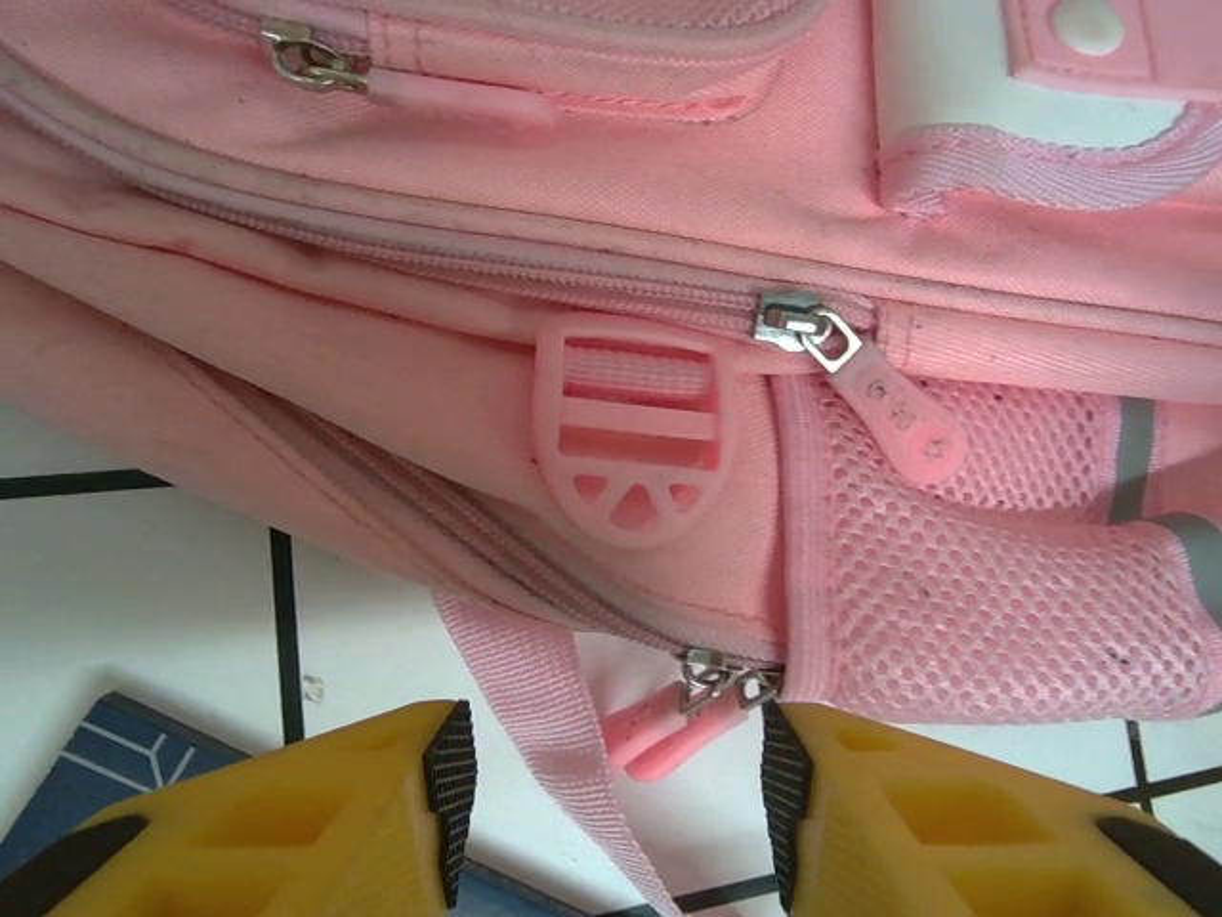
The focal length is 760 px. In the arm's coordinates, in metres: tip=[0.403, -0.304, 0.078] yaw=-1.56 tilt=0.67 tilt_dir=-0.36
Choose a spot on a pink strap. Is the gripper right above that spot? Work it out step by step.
Pink strap: pixel (545, 709)
Going straight down, the gripper lands at: (539, 681)
Offset right in the picture: about 0.002 m
Offset up in the picture: about -0.006 m
Picture right, in the arm's axes = (cos(yaw), sin(yaw)) = (cos(-1.56), sin(-1.56)) = (0.011, -1.000)
Picture up, in the arm's axes = (-sin(yaw), cos(yaw)) = (1.000, 0.011)
Move = offset right * picture right + offset up * picture up = 0.002 * (0.011, -1.000) + (-0.006) * (1.000, 0.011) = (-0.006, -0.002) m
Goal = tip + move = (0.403, -0.304) + (-0.006, -0.002) = (0.397, -0.306) m
Length of the move = sqrt((-0.006)^2 + (-0.002)^2) = 0.006 m
Lined up (within 0.02 m)? 0.006 < 0.02, so yes
